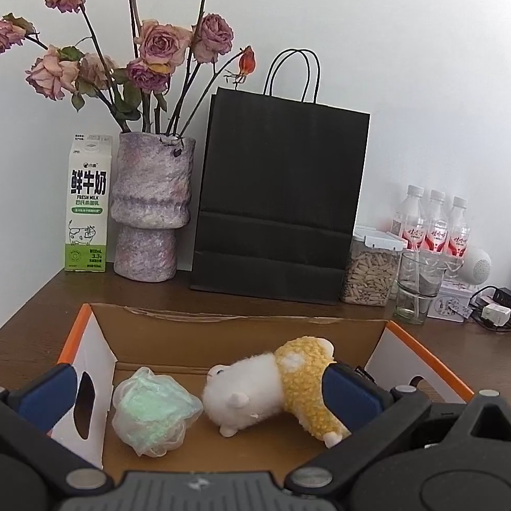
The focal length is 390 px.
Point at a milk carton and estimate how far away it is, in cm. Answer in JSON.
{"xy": [89, 158], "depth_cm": 59.2}
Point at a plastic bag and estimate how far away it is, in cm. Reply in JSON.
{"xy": [155, 411], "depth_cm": 25.5}
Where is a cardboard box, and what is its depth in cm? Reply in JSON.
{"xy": [110, 341], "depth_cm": 36.9}
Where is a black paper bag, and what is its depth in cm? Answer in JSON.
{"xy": [281, 164], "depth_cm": 58.1}
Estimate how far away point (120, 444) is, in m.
0.27
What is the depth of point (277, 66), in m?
0.62
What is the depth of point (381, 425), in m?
0.08
